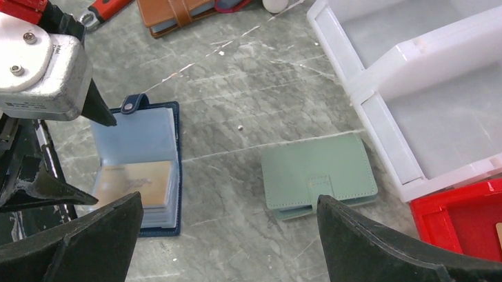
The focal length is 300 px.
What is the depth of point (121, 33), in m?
0.436
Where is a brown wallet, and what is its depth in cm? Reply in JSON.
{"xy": [167, 14], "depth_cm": 39.7}
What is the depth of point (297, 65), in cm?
37.1
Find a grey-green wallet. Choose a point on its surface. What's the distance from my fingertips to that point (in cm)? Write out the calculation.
Where the fingertips would meet: at (227, 201), depth ≈ 14.9 cm
Grey-green wallet: at (318, 167), depth ≈ 29.9 cm
Forward = object depth − fingertip depth = 29.9 − 14.9 = 15.0 cm
Right of the fingertips ≈ 8.5 cm
Down from the fingertips ≈ -1.6 cm
Total distance = √(forward² + right² + down²) = √(15.0² + 8.5² + (-1.6)²) = 17.3 cm
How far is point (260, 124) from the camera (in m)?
0.355
